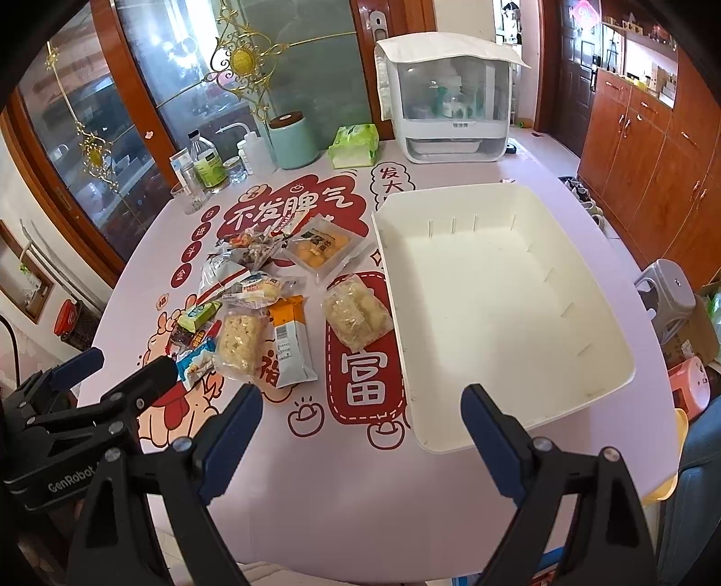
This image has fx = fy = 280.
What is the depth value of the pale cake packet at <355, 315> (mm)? 325mm
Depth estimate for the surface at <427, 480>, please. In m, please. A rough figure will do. 0.24m
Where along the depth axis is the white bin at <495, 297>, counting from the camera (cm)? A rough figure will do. 34cm
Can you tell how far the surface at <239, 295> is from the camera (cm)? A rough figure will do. 35cm
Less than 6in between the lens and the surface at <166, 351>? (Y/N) N
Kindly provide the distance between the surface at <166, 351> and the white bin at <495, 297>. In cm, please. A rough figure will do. 52cm
